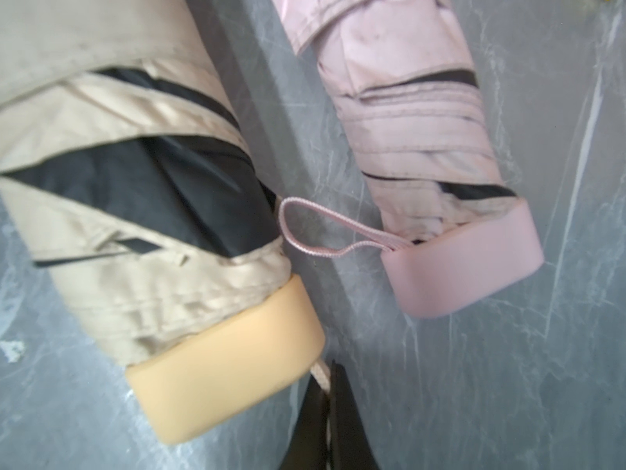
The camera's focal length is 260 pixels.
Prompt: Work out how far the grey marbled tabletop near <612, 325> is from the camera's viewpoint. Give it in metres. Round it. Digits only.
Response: 0.12

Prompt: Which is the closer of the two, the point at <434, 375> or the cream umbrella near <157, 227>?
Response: cream umbrella near <157, 227>

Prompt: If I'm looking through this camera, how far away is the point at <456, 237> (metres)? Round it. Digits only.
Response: 0.08

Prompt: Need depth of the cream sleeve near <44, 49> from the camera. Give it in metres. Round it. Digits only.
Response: 0.06

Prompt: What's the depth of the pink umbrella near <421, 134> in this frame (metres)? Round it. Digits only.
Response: 0.08

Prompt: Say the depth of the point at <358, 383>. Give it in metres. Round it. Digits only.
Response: 0.10

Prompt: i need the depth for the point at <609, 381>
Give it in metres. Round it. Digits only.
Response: 0.12

